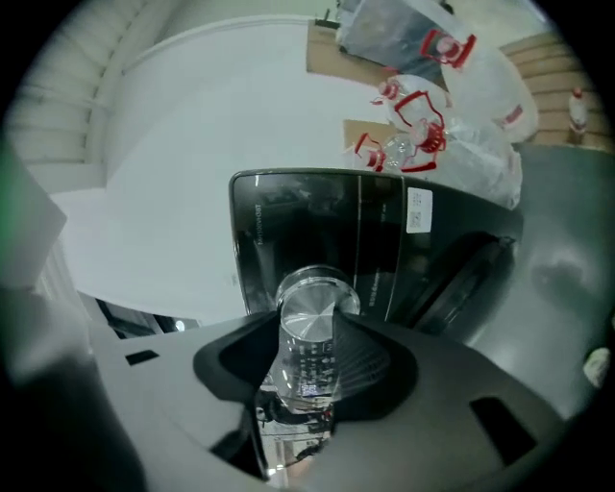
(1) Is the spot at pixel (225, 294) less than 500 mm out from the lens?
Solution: nope
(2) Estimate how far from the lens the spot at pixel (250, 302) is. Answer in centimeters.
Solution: around 11.1 cm
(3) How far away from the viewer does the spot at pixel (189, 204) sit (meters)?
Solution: around 0.705 m
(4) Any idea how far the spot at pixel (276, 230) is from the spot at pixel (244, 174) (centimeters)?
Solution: around 4.9 cm
